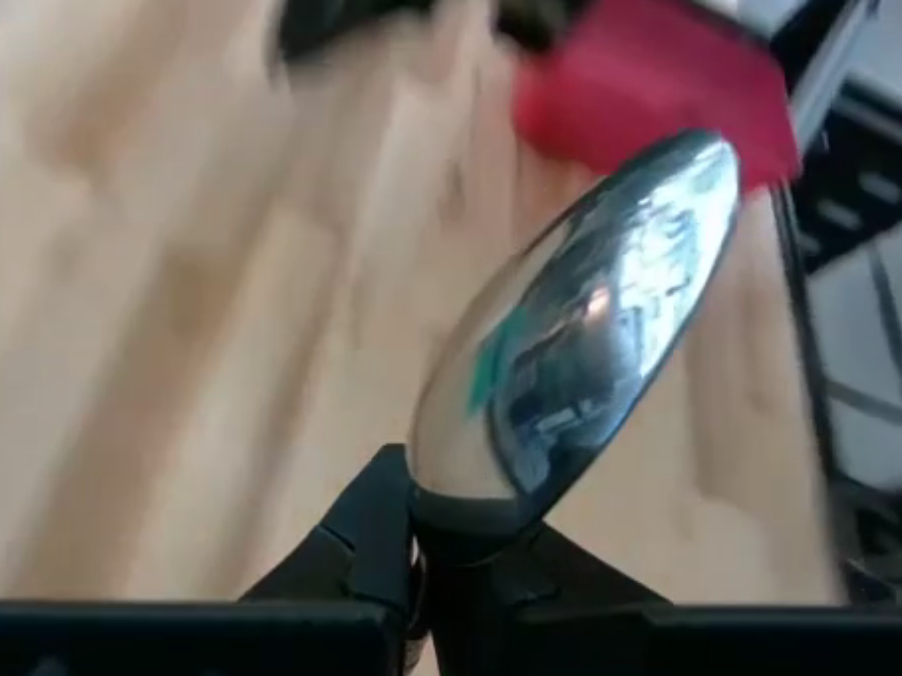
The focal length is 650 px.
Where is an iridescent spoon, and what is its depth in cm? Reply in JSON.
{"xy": [575, 321], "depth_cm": 6.9}
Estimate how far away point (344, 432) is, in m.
0.298
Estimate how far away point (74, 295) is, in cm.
28.6
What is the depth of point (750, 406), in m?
0.393
